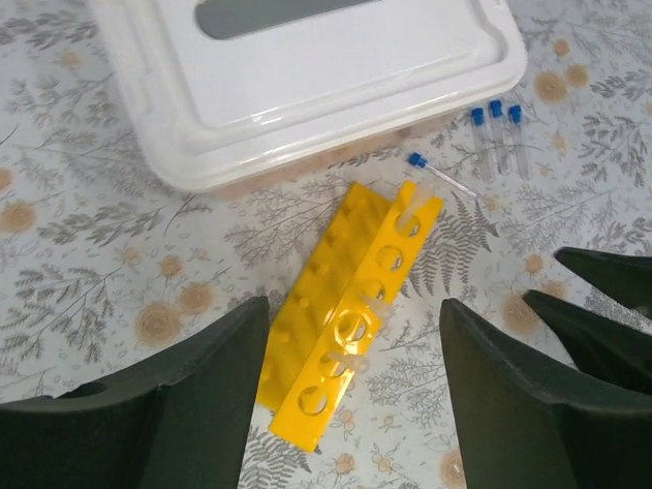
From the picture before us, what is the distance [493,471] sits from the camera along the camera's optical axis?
91 millimetres

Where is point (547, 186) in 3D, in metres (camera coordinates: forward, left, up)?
(0.483, -0.250, 0.065)

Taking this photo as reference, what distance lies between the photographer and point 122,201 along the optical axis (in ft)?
1.44

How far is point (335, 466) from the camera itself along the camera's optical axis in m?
0.42

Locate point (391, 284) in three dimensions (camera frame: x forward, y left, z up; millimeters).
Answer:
(360, -54, -33)

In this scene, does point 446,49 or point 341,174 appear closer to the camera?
point 446,49

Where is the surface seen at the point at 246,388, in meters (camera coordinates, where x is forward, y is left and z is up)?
(0.126, 0.022, -0.040)

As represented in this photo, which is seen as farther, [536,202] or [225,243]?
[536,202]

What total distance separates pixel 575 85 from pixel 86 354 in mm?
594

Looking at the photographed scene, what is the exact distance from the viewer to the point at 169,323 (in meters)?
0.43

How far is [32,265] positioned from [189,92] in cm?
24.7

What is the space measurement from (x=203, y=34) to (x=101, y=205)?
211 mm

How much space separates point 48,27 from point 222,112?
0.936 feet

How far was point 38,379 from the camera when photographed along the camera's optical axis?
41.2 centimetres

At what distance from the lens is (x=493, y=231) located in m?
0.47

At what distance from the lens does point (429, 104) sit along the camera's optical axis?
31.7 cm

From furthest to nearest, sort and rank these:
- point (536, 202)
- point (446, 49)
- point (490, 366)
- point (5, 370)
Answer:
point (536, 202) > point (5, 370) > point (446, 49) > point (490, 366)

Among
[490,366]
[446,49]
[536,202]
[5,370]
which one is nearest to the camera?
[490,366]

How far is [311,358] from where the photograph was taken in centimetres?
34.6

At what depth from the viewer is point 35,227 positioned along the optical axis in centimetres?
43.0

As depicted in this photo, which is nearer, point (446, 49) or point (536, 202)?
point (446, 49)

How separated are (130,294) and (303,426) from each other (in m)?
0.21

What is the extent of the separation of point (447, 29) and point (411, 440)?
37.1 centimetres
